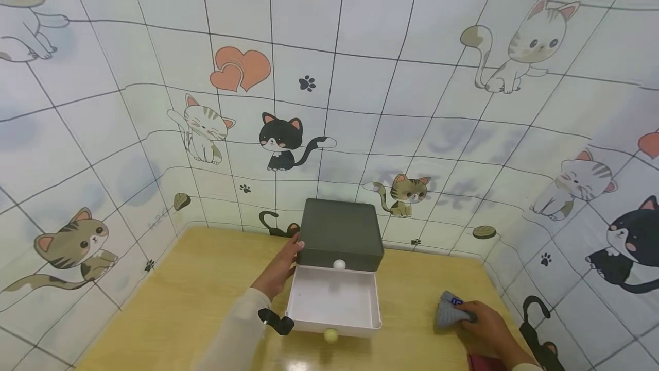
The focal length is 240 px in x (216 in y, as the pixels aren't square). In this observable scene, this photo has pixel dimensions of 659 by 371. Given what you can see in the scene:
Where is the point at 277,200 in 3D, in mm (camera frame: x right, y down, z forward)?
(-140, 45, 716)

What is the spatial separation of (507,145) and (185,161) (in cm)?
82.3

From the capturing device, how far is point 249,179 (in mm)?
669

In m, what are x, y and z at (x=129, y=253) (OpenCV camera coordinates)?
(-0.458, 0.173, 0.571)

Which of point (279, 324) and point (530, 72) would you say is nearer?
point (279, 324)

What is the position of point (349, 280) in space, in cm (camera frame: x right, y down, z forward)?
(6.1, 25.9, 61.0)

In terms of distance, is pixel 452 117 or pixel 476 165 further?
pixel 476 165

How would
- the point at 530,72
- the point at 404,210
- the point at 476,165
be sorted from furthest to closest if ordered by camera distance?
the point at 404,210, the point at 476,165, the point at 530,72

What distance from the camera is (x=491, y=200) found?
70.4 cm

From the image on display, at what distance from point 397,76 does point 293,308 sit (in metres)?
0.593

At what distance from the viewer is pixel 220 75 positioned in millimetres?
493

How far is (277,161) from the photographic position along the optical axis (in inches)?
25.14

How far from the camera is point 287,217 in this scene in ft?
2.510

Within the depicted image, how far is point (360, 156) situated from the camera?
62.6cm

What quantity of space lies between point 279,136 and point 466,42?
16.90 inches

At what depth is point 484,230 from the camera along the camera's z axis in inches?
29.90

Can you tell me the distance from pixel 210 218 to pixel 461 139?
776 millimetres

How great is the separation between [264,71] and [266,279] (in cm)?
46.3

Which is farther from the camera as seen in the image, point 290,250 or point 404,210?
point 404,210

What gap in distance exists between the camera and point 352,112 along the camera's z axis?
53.6 cm

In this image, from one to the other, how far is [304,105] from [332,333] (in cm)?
52.9

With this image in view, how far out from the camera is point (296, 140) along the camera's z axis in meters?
0.596

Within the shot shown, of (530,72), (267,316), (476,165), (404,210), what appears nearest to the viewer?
(267,316)
